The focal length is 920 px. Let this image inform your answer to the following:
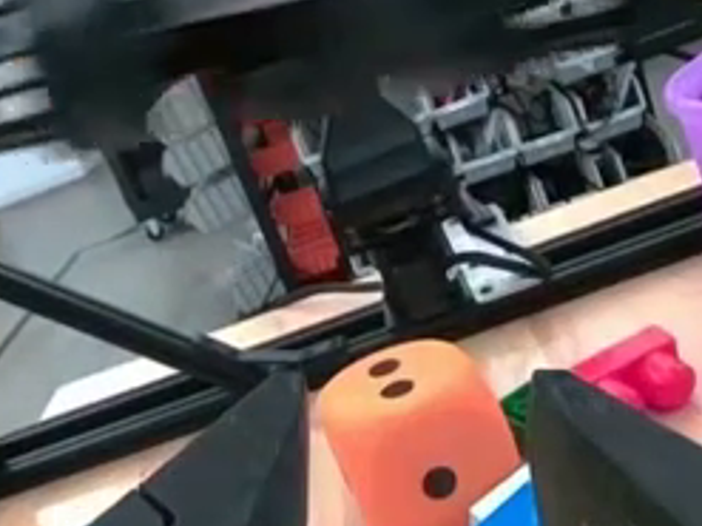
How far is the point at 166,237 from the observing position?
4.42 meters

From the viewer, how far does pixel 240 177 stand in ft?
9.05

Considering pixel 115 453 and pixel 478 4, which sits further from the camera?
pixel 115 453

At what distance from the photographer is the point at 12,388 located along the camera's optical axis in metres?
3.43

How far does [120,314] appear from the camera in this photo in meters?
0.65

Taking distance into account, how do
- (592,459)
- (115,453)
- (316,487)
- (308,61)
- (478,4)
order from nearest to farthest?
1. (592,459)
2. (478,4)
3. (308,61)
4. (316,487)
5. (115,453)

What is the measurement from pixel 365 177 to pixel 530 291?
143 mm

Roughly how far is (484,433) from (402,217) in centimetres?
23.6

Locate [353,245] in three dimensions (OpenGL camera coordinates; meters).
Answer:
(0.001, 0.012, -0.649)

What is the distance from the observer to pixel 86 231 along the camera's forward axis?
15.374 feet

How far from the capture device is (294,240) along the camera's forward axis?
2744 millimetres

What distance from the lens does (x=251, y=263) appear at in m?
3.04

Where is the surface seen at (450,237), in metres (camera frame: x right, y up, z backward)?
(0.072, 0.019, -0.681)

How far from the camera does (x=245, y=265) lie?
306.6 cm

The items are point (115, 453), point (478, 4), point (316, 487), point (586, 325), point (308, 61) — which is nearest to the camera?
point (478, 4)

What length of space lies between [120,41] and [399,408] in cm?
26.7

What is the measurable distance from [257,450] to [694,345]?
50.2 centimetres

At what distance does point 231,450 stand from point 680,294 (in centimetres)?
56.5

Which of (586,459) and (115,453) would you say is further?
(115,453)

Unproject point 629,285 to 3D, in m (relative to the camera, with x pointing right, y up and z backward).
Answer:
(0.191, -0.015, -0.638)

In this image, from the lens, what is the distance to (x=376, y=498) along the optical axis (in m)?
0.44

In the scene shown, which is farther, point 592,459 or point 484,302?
point 484,302

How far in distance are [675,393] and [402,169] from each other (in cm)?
22.9
